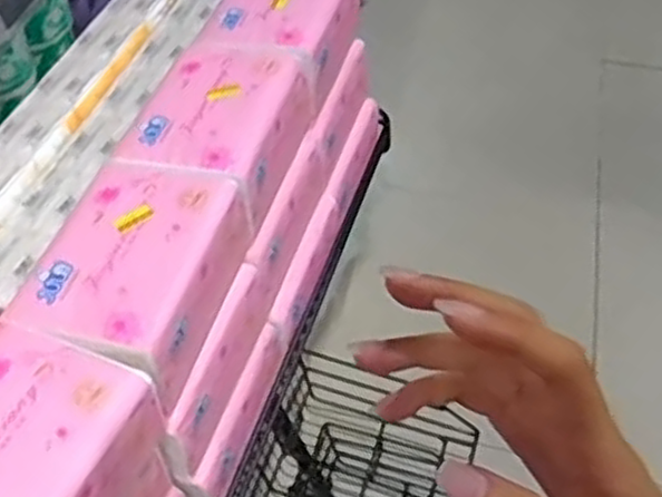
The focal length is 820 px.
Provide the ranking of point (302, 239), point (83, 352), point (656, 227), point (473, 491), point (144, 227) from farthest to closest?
point (656, 227) → point (302, 239) → point (144, 227) → point (83, 352) → point (473, 491)

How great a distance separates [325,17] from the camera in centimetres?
55.1

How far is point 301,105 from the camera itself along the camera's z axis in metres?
0.539

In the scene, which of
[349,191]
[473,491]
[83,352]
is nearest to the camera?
[473,491]

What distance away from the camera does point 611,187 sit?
1878mm

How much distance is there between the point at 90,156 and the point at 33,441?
22.6 cm

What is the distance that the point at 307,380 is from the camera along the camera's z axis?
3.442ft

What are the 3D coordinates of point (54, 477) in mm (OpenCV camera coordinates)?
(-118, 98, 347)

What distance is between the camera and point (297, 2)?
0.564m

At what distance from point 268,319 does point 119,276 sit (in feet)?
0.461

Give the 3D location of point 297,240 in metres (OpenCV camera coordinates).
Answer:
(-0.023, -0.006, 0.560)

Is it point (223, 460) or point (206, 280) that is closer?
point (206, 280)

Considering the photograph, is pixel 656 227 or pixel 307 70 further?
pixel 656 227

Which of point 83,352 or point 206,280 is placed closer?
point 83,352

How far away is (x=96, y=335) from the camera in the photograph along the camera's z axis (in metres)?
0.393

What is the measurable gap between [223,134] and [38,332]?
159 mm

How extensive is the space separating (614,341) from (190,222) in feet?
6.415

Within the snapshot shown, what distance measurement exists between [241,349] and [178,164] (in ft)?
0.391

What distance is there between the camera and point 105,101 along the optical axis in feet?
1.855

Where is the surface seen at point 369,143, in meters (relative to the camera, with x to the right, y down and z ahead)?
(0.032, -0.087, 0.676)

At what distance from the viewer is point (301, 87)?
1.763ft

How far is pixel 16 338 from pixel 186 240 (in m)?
0.098

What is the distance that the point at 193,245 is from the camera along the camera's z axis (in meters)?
0.431
